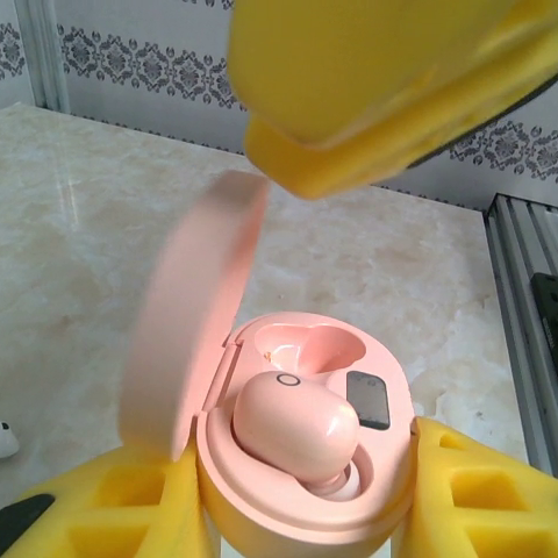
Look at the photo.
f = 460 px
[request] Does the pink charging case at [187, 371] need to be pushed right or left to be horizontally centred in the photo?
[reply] right
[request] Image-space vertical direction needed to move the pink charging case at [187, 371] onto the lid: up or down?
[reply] up
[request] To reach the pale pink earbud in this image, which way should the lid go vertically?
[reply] down
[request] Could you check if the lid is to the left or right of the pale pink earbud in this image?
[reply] left
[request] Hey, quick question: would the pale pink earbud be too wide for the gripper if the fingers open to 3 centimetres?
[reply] no
